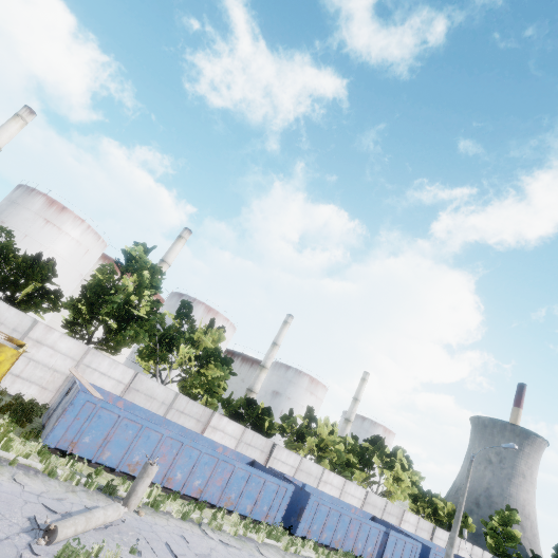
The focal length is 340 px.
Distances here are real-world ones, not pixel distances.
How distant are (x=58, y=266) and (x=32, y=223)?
231 inches

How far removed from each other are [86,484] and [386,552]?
19.7m

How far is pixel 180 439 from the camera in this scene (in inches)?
563

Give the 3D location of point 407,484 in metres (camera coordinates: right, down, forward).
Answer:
(13.85, 22.31, 34.60)

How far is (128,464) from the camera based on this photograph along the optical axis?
43.1 ft

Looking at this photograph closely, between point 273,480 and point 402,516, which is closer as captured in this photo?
point 273,480

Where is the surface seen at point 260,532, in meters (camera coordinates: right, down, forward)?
(-0.80, 11.03, 13.90)

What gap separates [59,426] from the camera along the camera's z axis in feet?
39.6

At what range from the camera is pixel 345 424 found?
6896 cm

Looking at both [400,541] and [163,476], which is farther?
[400,541]

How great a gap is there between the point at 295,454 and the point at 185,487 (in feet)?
43.4

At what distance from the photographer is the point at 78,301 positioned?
20.3 m

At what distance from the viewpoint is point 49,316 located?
153ft

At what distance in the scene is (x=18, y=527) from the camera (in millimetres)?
6941

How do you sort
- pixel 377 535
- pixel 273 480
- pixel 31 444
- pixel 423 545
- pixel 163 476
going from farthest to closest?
pixel 423 545
pixel 377 535
pixel 273 480
pixel 163 476
pixel 31 444

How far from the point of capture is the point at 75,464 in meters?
12.1

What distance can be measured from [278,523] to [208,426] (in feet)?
25.7

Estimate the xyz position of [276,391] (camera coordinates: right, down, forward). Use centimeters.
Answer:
(-47, 2183, 6320)

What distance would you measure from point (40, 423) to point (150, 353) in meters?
10.8

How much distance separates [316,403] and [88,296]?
52.6 metres

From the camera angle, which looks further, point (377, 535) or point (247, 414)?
point (247, 414)

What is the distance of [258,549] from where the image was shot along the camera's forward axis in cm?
1259

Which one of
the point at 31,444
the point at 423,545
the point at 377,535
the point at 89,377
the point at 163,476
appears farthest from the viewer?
the point at 423,545
